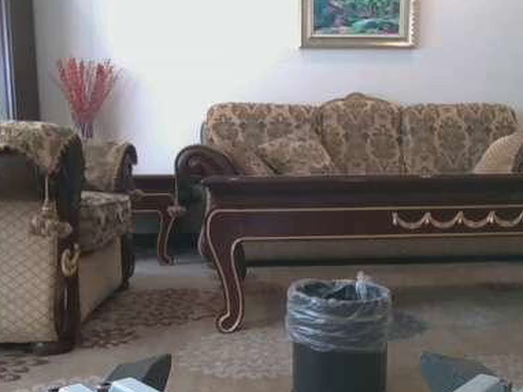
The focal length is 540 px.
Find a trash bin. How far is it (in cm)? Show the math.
Position in the image: (338, 321)
Opposite edges: (292, 341), (386, 341)
Size in pixels = 386 - 292 = 94 px
Physical size ≈ 20.1 cm
Distance from the camera = focal length * physical size / size in pixels = 540 * 20.1 / 94 = 115.5 cm
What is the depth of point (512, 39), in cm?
373.6
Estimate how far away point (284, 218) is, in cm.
174.4
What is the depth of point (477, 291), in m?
2.32
